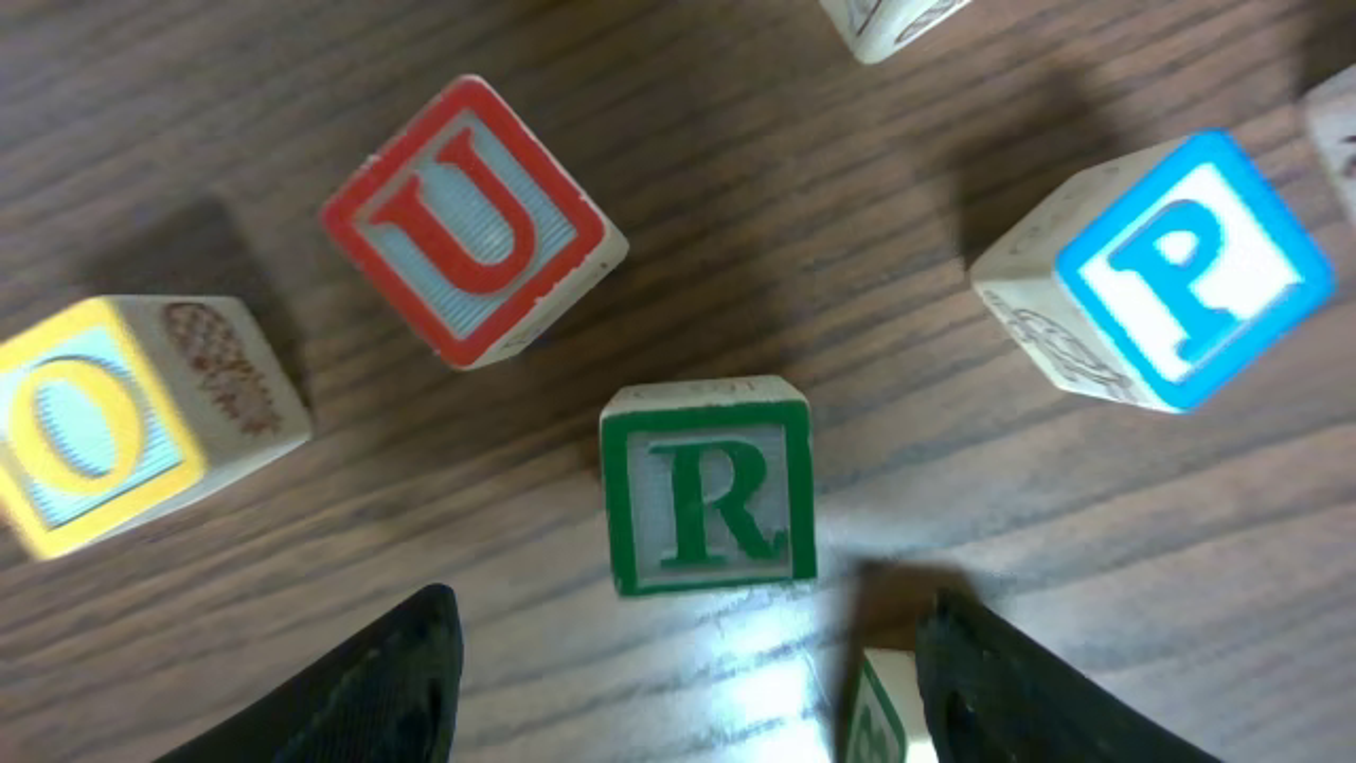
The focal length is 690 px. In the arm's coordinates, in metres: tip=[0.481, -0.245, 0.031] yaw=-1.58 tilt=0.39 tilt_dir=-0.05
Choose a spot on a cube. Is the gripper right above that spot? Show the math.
Cube: at (708, 473)
Where the gripper would land: (676, 613)
Gap right in the picture ≈ 0.004 m
Gap up in the picture ≈ 0.020 m
Picture right, in the arm's axes = (cos(yaw), sin(yaw)) = (cos(-1.58), sin(-1.58)) = (-0.009, -1.000)
Picture up, in the arm's axes = (-sin(yaw), cos(yaw)) = (1.000, -0.009)
Move = gap right · picture right + gap up · picture up = 0.004 · (-0.009, -1.000) + 0.020 · (1.000, -0.009) = (0.020, -0.004) m
Target = tip + move = (0.481, -0.245) + (0.020, -0.004) = (0.501, -0.249) m
Distance to move = √(0.020² + (-0.004)²) = 0.02040 m
Lined up (within 0.02 m)? 0.02040 ≥ 0.02, so no
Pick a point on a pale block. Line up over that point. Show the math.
Pale block: at (886, 734)
Where the gripper would land: (676, 613)
Gap right in the picture ≈ 0.034 m
Gap up in the picture ≈ -0.025 m
Picture right, in the arm's axes = (cos(yaw), sin(yaw)) = (cos(-1.58), sin(-1.58)) = (-0.009, -1.000)
Picture up, in the arm's axes = (-sin(yaw), cos(yaw)) = (1.000, -0.009)
Move = gap right · picture right + gap up · picture up = 0.034 · (-0.009, -1.000) + (-0.025) · (1.000, -0.009) = (-0.025, -0.034) m
Target = tip + move = (0.481, -0.245) + (-0.025, -0.034) = (0.456, -0.279) m
Distance to move = √((-0.025)² + (-0.034)²) = 0.042 m
Lined up before the move (within 0.02 m)? 0.042 ≥ 0.02, so no
